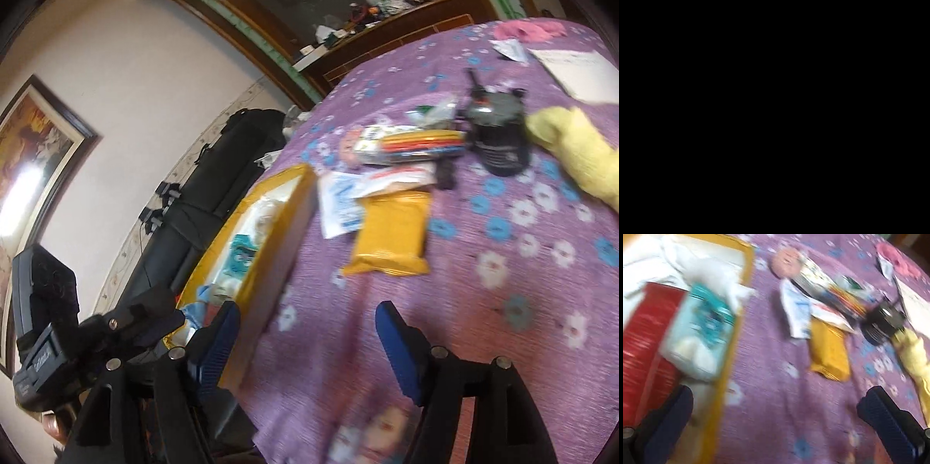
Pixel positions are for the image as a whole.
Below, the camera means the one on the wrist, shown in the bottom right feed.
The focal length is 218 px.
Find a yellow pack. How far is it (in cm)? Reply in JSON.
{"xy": [830, 349], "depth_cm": 25.0}
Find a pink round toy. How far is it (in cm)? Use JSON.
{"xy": [786, 262], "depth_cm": 33.5}
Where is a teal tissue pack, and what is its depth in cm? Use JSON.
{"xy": [701, 331], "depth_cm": 17.2}
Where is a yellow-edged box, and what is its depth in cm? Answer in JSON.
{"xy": [747, 264], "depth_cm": 28.0}
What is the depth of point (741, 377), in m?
0.223
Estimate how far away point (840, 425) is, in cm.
22.4
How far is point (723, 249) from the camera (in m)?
0.302
